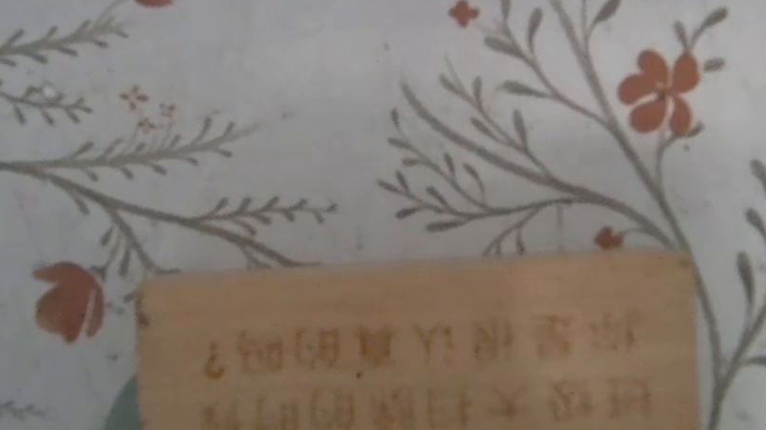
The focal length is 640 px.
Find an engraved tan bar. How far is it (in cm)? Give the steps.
Location: (513, 358)
Edge pixels: (138, 379), (695, 350)
Apparent span = sqrt((695 - 138)**2 + (379 - 350)**2) = 558 px
Real span ~ 7.5 cm
Distance = focal length * real span / apparent span = 640 * 7.5 / 558 = 8.6 cm
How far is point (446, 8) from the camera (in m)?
0.099
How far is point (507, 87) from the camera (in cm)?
9.9
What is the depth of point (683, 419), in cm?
8.5
